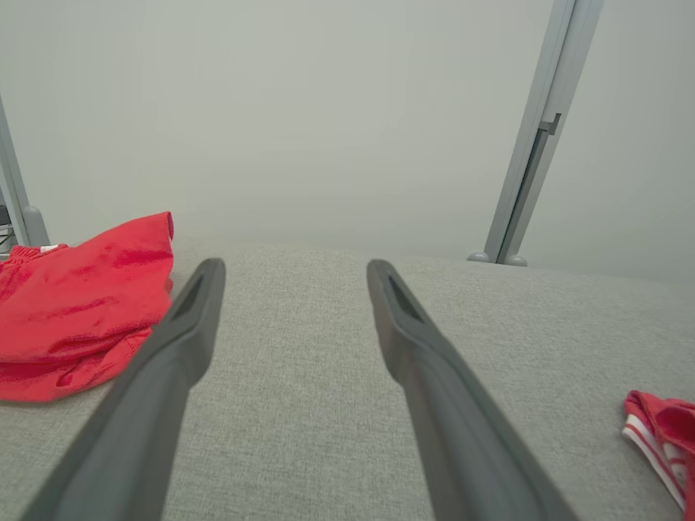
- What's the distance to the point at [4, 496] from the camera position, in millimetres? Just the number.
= 166
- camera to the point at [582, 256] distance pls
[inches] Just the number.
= 29.1
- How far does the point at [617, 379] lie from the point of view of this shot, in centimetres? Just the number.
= 28.0
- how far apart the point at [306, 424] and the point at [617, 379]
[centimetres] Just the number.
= 22.4
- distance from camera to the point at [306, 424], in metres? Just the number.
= 0.222
